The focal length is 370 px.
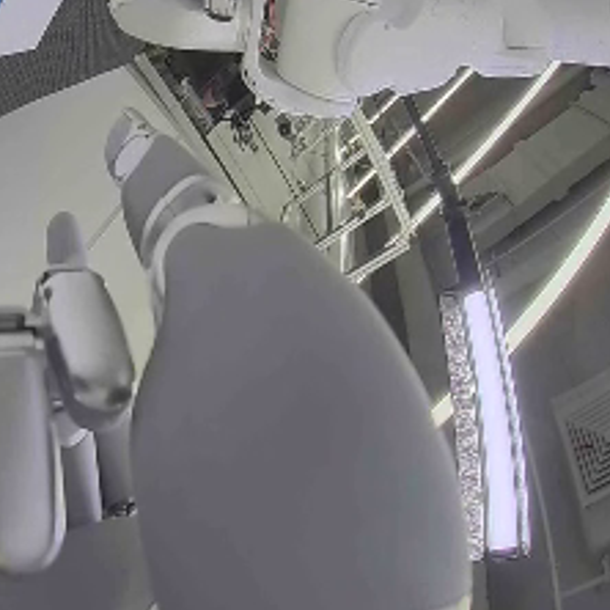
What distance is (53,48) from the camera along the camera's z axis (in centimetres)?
35.8

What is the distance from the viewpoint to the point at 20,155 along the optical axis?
2.932ft

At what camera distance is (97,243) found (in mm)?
1109

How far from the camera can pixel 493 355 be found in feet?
2.077

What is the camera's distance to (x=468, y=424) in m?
0.615

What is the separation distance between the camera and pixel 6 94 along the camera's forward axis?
335 millimetres

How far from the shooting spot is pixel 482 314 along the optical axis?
2.173 feet

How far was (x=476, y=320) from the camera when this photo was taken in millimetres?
663

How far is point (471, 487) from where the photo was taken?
1.912 feet
